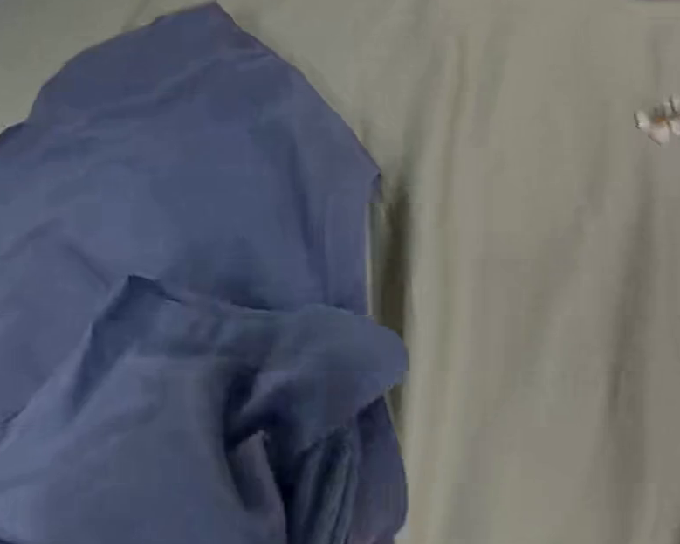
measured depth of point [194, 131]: 30 cm
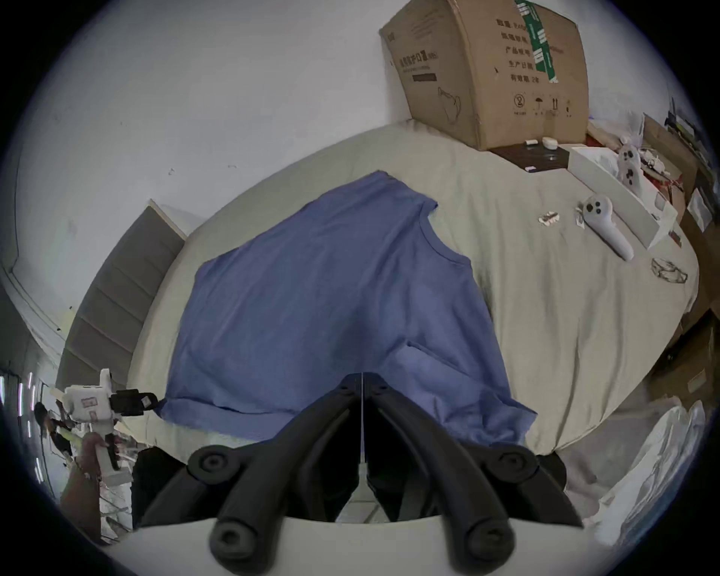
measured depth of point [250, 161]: 87 cm
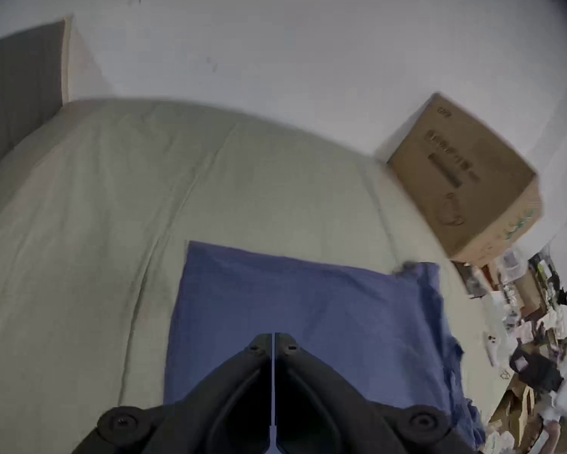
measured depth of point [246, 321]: 25 cm
